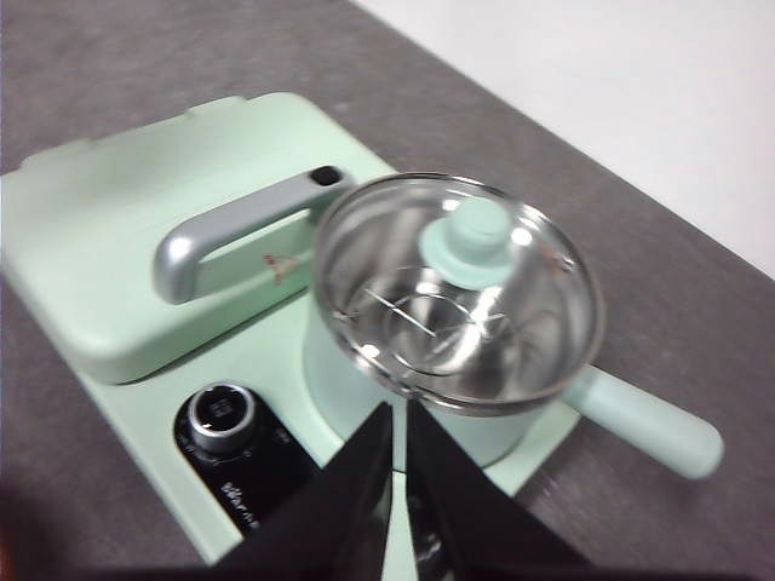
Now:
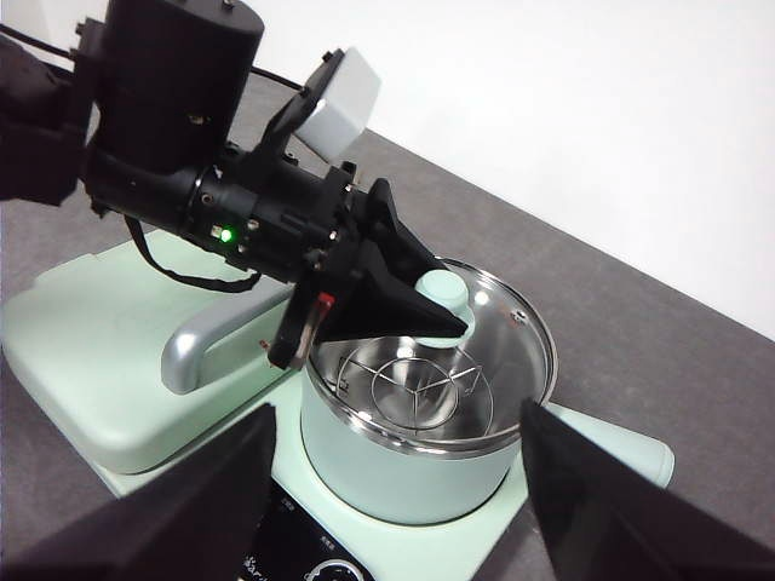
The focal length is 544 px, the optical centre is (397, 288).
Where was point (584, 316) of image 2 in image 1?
[625, 268]
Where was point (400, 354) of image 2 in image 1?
[421, 288]
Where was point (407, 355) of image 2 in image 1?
[429, 291]
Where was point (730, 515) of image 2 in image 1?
[757, 499]
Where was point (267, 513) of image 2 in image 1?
[258, 444]
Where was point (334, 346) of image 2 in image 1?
[348, 271]
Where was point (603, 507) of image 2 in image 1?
on the gripper
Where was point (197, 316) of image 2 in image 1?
[197, 218]
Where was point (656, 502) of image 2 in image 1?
on the gripper
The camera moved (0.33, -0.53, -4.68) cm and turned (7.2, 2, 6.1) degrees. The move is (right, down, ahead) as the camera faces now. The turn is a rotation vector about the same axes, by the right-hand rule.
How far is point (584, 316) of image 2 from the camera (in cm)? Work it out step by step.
In image 1: (625, 268)
Lens distortion: small
With the camera's turn undone = (625, 268) rotated by (-7.2, -2, -6.1) degrees = (603, 313)
Disparity in x = 603 - 584 = 19 px
Pixels from centre = 603 - 397 = 206 px
Depth = (focal length · move right - pixels from centre · move ahead) / disparity = (544 · 0.33 - 206 · (-4.68)) / 19 = (179.52 - (-964.08)) / 19 = 1143.6 / 19 = 60.2 cm
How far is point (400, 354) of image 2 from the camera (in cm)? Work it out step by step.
In image 1: (421, 288)
Lens distortion: small
With the camera's turn undone = (421, 288) rotated by (-7.2, -2, -6.1) degrees = (406, 355)
Disparity in x = 406 - 400 = 6 px, too small to triangulate
Estimated depth ≈ 39.4 cm
